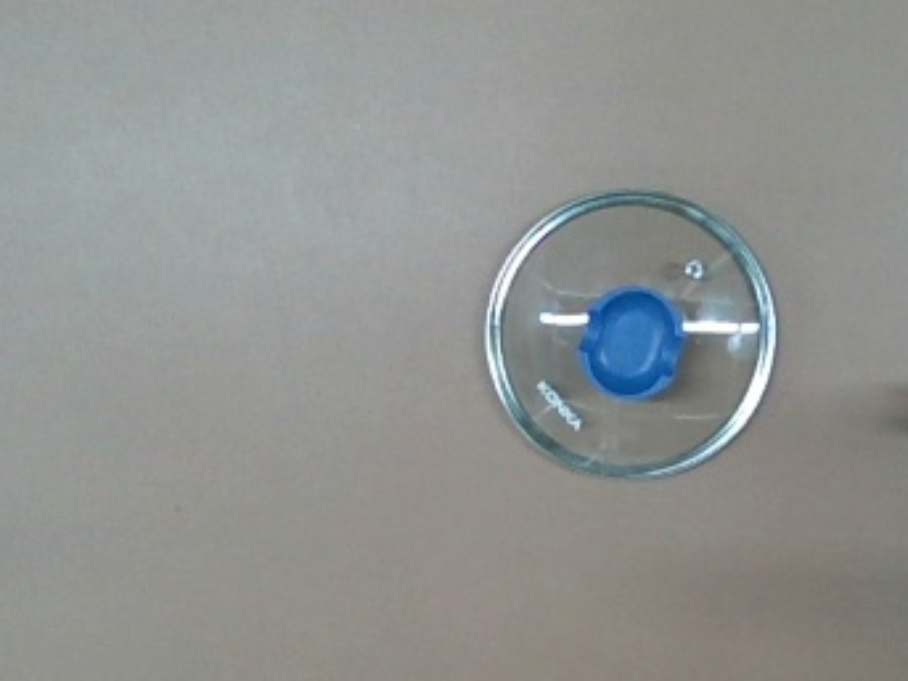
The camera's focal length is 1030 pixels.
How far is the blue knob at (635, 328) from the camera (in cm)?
55.8
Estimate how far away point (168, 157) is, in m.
0.60
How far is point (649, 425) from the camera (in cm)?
63.2
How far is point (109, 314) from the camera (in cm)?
62.2
